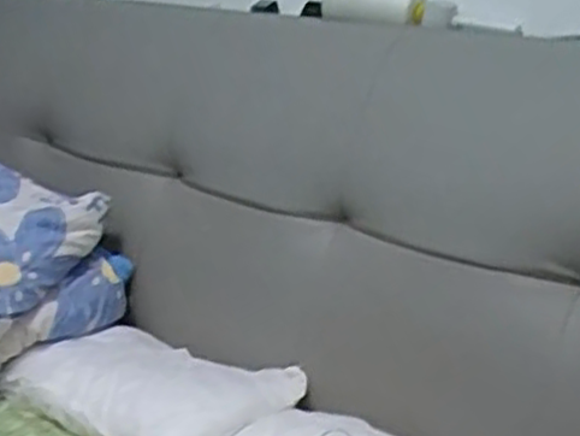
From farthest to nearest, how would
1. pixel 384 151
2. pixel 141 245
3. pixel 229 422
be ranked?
pixel 141 245 → pixel 384 151 → pixel 229 422

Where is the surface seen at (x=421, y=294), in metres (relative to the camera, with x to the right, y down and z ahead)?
(0.180, 0.108, 1.228)

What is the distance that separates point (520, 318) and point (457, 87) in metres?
0.351

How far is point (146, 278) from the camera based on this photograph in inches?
57.38

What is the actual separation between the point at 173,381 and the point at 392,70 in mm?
577

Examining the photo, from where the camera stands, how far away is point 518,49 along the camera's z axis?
1.275m

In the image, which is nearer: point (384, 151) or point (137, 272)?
point (384, 151)

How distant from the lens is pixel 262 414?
1.206 m

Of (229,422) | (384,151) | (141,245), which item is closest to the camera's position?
(229,422)

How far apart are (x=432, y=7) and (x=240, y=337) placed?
0.583 meters

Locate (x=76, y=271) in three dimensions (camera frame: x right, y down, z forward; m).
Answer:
(-0.352, 0.088, 1.393)

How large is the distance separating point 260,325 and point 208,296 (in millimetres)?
107

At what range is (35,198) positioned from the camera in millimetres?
1426

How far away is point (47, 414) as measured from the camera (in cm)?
125.6

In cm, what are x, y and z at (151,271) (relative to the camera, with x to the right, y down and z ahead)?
(-23.7, 9.1, 145.6)

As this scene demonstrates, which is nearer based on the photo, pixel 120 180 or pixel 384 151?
pixel 384 151

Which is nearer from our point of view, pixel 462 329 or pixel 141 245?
pixel 462 329

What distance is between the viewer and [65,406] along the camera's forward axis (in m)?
1.233

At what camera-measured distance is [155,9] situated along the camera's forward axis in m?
1.646

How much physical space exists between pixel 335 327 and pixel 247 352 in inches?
6.45

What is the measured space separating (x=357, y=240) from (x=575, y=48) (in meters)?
0.381

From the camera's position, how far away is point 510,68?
1266 millimetres

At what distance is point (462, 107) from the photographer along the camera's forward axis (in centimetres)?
128.8
